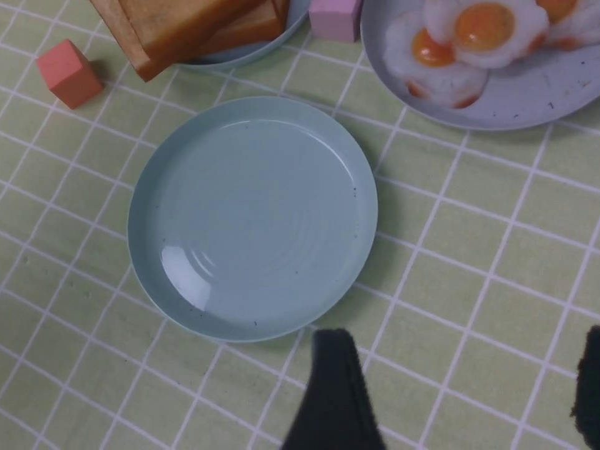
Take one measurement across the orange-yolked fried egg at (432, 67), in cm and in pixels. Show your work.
Real size ~ 8.9 cm
Edge pixels: (388, 26), (471, 103)
Size in the image = sqrt((471 - 388)**2 + (103 - 26)**2) = 113 px
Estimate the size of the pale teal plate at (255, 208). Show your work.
Real size ~ 18.5 cm
Edge pixels: (161, 310), (343, 128)
Size in the image = sqrt((343 - 161)**2 + (310 - 128)**2) = 257 px
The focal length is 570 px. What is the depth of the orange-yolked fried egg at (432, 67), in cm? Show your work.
Depth = focal length * real size / size in the image = 570 * 8.9 / 113 = 44.9 cm
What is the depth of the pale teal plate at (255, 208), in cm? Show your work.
Depth = focal length * real size / size in the image = 570 * 18.5 / 257 = 41.0 cm
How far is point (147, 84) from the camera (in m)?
0.488
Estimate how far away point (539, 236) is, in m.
0.370
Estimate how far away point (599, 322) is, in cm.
34.7
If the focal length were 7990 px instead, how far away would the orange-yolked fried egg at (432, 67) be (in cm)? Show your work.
Depth = focal length * real size / size in the image = 7990 * 8.9 / 113 = 629.3 cm
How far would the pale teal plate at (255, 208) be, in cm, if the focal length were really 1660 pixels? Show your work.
Depth = focal length * real size / size in the image = 1660 * 18.5 / 257 = 119.5 cm
